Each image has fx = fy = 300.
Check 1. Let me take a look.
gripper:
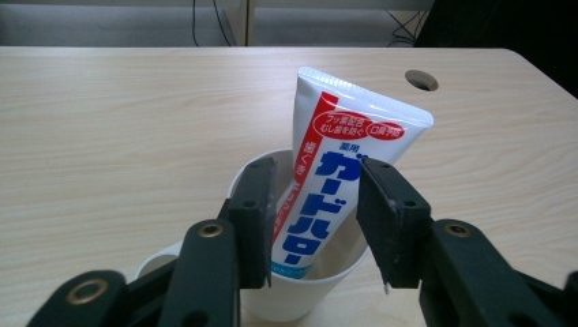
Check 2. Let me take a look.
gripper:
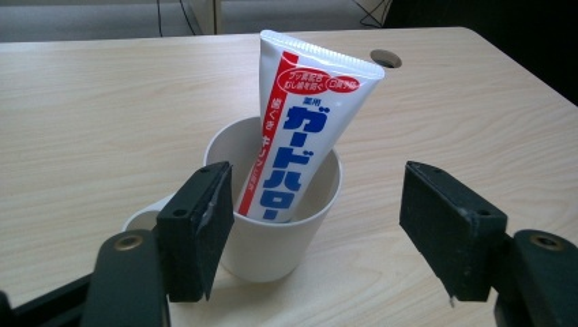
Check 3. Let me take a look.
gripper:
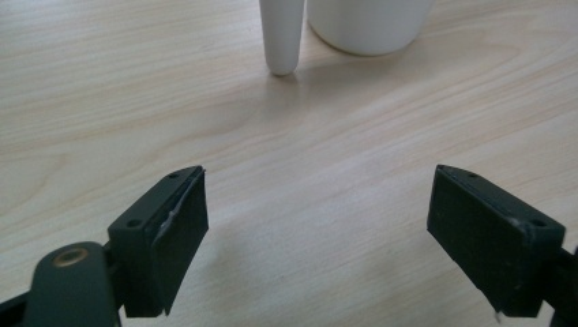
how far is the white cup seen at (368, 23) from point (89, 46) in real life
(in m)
about 0.156 meters
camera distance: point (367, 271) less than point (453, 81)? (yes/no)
yes
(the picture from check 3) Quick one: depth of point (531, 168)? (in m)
about 0.145 meters
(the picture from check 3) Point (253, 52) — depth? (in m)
about 0.171 meters
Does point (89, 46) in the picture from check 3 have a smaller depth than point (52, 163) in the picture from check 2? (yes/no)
yes
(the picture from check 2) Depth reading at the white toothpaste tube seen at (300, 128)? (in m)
about 0.142 meters
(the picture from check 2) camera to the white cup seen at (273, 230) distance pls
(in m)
about 0.141 meters
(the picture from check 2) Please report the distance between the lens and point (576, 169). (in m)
about 0.348 meters
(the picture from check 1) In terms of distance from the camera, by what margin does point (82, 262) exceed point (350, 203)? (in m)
about 0.078 meters
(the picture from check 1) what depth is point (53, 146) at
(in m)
about 0.258 meters
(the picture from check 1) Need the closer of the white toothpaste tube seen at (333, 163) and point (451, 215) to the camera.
the white toothpaste tube seen at (333, 163)
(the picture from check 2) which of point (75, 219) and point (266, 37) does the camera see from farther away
point (75, 219)
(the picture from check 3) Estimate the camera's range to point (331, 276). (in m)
about 0.119 meters
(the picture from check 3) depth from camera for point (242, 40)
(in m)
about 0.175 meters
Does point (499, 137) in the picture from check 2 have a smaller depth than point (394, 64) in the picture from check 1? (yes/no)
yes
